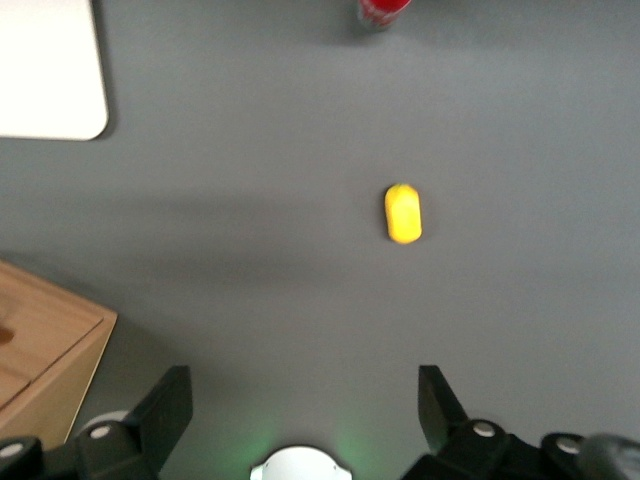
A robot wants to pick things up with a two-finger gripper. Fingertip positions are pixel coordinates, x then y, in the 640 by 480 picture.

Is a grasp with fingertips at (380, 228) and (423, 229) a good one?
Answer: Yes

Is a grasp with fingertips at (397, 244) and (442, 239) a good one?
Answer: No

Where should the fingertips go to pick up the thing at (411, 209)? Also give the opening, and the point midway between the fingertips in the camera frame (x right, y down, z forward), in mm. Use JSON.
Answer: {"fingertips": [[377, 213], [423, 208]], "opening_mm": 63, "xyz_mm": [104, -40, 530]}

